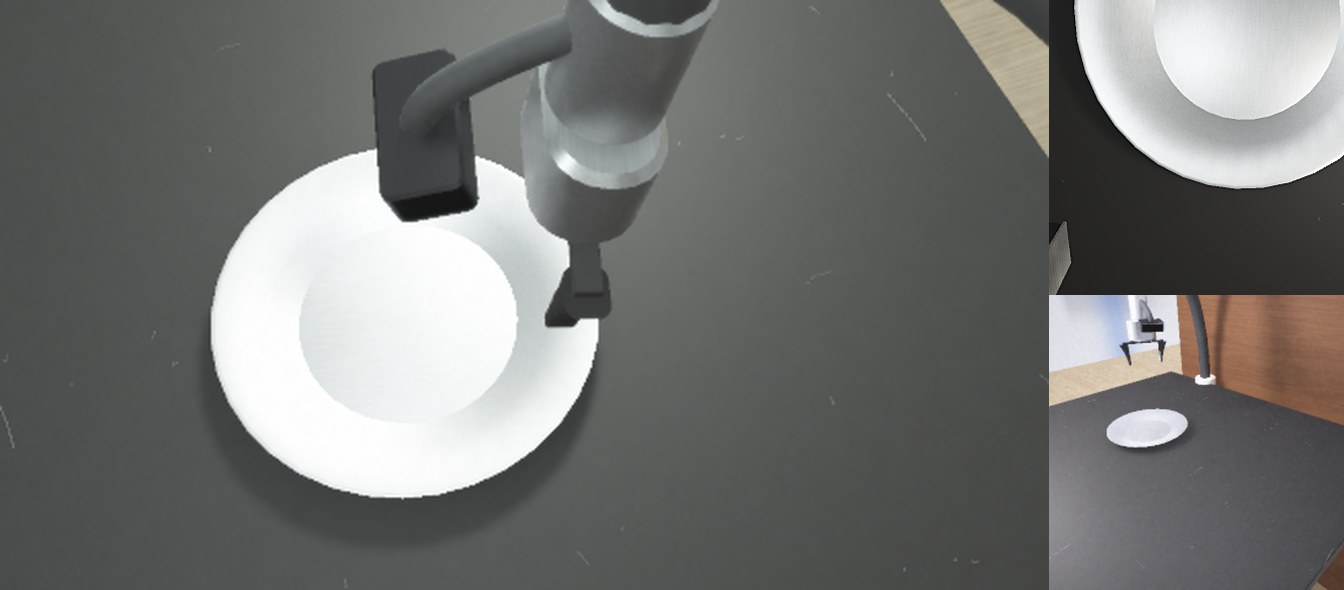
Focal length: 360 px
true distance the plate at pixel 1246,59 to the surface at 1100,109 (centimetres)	11.8
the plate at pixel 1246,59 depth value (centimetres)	27.0
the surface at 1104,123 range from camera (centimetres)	27.7
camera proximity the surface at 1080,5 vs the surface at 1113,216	surface at 1080,5
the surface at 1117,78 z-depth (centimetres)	25.5
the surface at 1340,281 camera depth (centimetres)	32.4
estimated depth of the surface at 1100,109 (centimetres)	27.4
